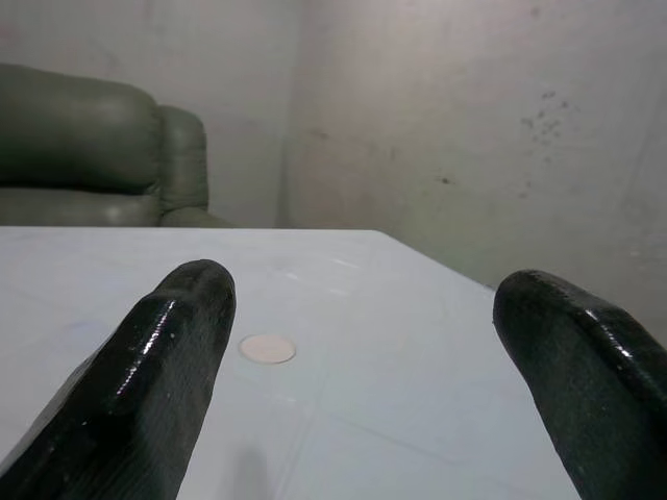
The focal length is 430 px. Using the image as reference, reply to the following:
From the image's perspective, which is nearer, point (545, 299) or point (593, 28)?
point (545, 299)

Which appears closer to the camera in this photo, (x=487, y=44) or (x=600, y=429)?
(x=600, y=429)

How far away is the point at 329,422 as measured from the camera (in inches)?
11.87

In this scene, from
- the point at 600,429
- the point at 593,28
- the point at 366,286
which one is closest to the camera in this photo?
the point at 600,429

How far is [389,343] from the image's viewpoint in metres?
0.431

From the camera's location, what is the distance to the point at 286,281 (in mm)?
552

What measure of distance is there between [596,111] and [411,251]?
16.76 inches

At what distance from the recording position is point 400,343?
0.435 metres

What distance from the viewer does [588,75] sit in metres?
0.787

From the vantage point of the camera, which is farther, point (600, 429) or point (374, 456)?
point (374, 456)

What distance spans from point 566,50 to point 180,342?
948 mm

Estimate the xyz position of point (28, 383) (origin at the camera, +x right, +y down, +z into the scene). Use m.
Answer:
(-0.216, 0.096, 0.291)

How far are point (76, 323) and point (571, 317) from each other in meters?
0.416

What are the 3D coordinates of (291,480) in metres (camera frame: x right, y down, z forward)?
(-0.028, 0.138, 0.247)

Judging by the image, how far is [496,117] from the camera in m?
0.888

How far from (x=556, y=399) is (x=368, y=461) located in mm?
221

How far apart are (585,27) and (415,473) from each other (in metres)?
0.866

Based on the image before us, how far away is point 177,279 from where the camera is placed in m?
0.085

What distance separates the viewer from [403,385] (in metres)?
0.362

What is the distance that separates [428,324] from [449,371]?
98mm

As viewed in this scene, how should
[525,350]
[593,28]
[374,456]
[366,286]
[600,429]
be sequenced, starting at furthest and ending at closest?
[593,28]
[366,286]
[374,456]
[525,350]
[600,429]

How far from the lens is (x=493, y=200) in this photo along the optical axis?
0.888 m

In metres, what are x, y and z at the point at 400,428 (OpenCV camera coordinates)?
(0.044, 0.132, 0.307)
